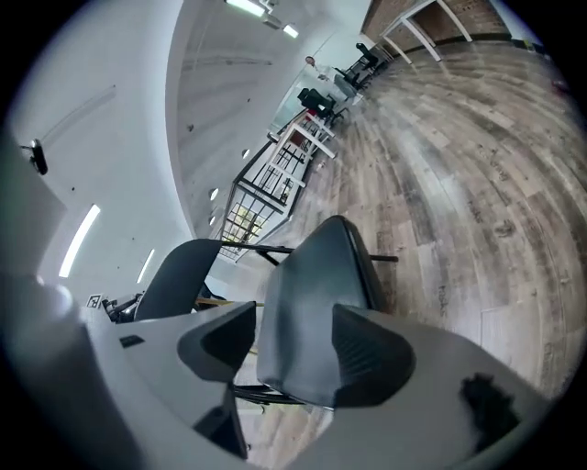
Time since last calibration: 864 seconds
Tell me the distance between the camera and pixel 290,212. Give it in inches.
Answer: 82.8 inches
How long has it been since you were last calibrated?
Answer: It has been 864 seconds since my last calibration.
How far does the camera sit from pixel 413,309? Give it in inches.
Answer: 14.5 inches
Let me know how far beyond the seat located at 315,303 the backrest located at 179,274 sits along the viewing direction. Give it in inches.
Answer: 4.6 inches
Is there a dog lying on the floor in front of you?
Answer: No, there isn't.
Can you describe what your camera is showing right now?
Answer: A tilted fisheye view of a bright room with wood-look flooring, a dark padded chair close to my gripper, and white tables, office chairs and a person in the background.
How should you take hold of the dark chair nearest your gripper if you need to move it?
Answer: Grip it firmly by a solid edge or part of its frame and move it slowly so it doesn't tip over.
